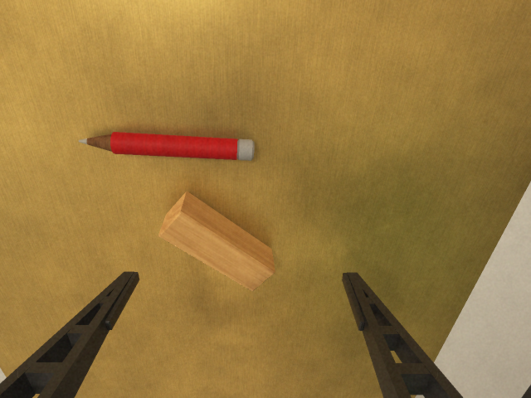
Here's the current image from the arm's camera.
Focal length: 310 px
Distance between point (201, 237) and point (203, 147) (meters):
0.047
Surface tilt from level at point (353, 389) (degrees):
0
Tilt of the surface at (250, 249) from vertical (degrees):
0
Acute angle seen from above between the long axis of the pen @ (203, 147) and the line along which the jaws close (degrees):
5
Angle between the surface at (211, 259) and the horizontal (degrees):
0
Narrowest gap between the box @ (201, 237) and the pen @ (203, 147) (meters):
0.023
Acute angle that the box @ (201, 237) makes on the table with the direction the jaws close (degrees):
42
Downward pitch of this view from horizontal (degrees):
60
